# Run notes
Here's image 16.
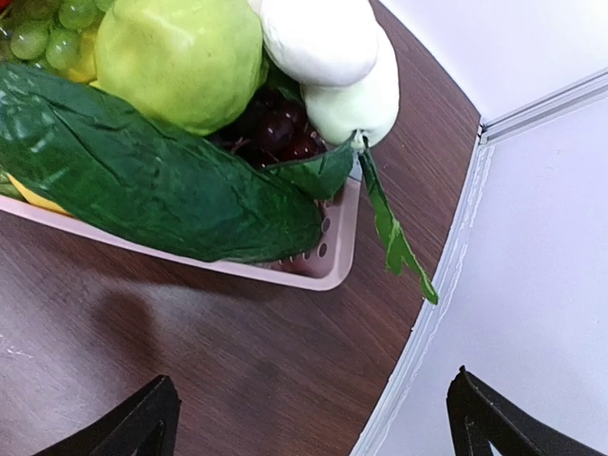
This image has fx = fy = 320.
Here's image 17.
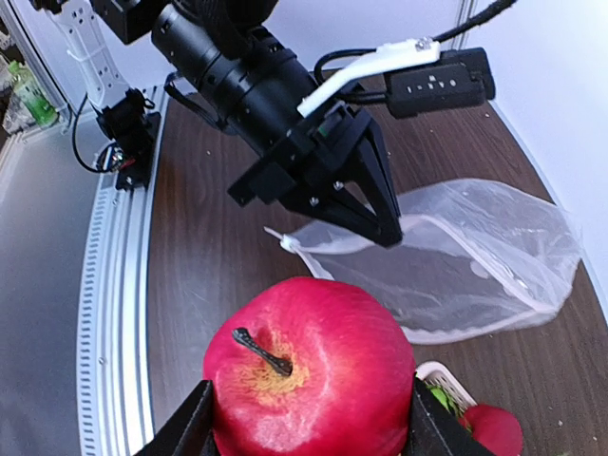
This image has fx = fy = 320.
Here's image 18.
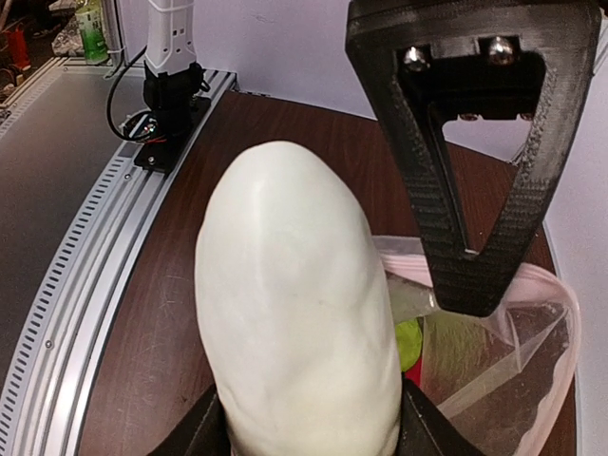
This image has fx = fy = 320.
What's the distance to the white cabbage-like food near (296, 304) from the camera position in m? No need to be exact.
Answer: 0.07 m
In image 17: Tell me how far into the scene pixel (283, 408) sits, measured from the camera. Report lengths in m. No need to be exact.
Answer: 0.07 m
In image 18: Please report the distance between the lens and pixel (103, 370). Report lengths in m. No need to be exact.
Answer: 0.29 m
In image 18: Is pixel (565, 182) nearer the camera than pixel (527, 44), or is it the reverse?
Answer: Pixel (527, 44)
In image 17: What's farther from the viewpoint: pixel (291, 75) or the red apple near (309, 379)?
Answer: Pixel (291, 75)
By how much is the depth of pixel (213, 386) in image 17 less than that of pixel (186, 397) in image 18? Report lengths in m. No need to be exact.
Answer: 0.22 m
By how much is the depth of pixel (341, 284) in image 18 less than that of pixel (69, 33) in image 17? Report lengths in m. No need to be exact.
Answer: 0.21 m
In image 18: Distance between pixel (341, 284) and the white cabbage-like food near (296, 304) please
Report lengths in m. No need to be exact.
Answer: 0.01 m
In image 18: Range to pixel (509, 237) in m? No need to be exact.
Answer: 0.06 m
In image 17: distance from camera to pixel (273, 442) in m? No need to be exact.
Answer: 0.07 m
